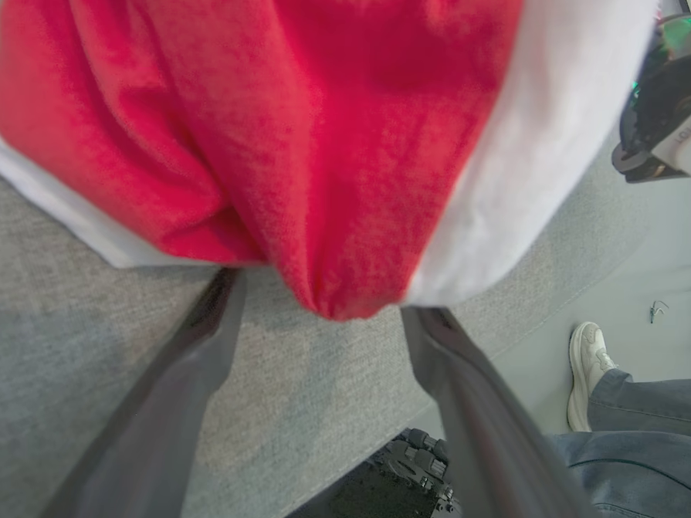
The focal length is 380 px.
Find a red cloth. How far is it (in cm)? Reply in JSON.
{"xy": [259, 121], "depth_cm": 5.5}
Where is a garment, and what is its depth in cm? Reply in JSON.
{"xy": [685, 465], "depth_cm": 49.8}
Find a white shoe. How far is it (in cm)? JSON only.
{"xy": [592, 362], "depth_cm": 85.6}
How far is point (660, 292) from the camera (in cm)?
137.2
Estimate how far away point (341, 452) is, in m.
0.133
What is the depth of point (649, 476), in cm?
52.4
